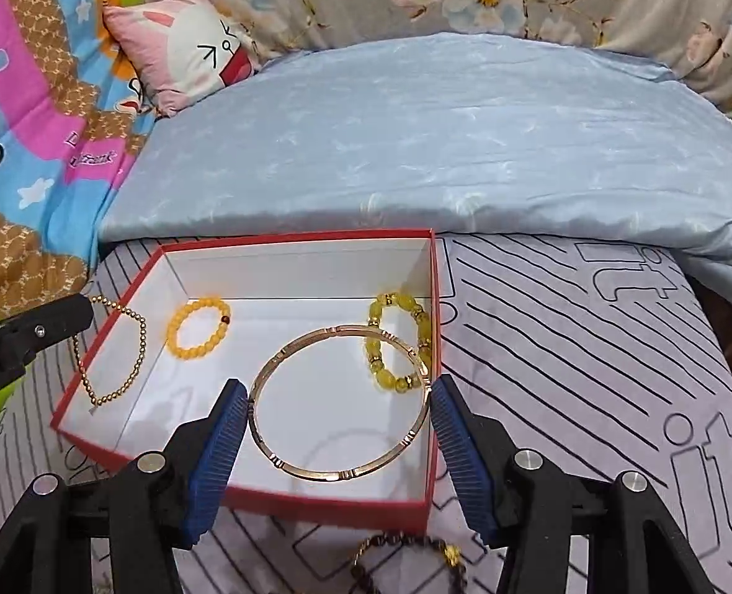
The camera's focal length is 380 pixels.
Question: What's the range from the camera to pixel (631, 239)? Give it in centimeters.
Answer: approx. 30.9 centimeters

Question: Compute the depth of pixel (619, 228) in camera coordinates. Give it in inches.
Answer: approx. 12.0 inches

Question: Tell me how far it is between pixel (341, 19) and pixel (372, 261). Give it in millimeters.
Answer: approx. 923 millimeters

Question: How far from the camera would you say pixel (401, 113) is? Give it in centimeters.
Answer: approx. 51.8 centimeters

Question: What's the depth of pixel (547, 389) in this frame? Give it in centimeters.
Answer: approx. 22.9 centimeters

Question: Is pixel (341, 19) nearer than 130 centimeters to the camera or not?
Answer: yes

